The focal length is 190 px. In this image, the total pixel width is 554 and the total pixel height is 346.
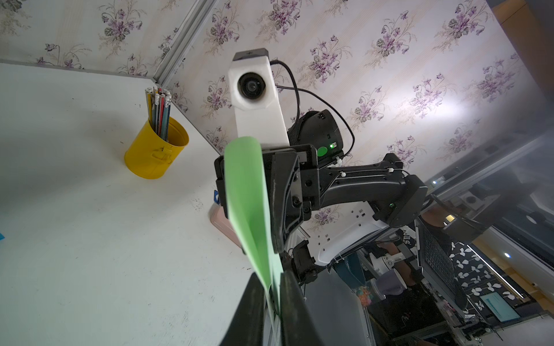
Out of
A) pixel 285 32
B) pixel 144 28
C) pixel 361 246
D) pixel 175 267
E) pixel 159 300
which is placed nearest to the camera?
pixel 159 300

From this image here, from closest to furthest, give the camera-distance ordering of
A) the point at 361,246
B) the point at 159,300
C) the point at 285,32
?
1. the point at 159,300
2. the point at 361,246
3. the point at 285,32

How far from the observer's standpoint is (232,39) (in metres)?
0.724

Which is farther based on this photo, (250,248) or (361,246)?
(361,246)

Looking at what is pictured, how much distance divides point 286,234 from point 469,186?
2.779ft

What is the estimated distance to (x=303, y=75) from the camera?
0.733m

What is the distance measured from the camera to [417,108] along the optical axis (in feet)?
2.359

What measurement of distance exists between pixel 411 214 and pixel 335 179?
0.193 meters

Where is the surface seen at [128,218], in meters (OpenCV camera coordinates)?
(-0.281, 0.087, 0.375)

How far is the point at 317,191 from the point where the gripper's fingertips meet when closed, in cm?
11.6

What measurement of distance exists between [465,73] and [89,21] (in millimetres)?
1129

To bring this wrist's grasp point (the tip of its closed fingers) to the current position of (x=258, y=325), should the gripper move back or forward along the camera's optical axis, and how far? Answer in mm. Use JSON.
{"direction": "back", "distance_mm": 32}

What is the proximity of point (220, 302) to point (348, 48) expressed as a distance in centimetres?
81.5

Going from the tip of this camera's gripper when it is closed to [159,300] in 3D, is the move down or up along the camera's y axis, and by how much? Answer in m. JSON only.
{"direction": "down", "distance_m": 0.160}

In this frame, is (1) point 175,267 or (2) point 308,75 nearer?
(1) point 175,267

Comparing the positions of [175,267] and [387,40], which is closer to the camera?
[175,267]

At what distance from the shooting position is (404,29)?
0.648 m

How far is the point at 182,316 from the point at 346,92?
781mm

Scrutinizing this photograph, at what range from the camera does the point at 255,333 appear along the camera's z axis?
6.1 centimetres

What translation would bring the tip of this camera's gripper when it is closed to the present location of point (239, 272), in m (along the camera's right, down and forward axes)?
(-0.088, 0.195, 0.400)

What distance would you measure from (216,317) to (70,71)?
641 millimetres

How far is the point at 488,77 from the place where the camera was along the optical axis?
0.658 metres

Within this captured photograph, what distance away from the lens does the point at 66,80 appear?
453mm

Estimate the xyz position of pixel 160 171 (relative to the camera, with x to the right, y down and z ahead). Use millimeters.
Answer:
(-270, 4, 461)

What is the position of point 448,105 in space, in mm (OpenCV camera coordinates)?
(634, -220, 701)

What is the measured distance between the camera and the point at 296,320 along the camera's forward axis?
2.48 inches

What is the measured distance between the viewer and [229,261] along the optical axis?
0.493 metres
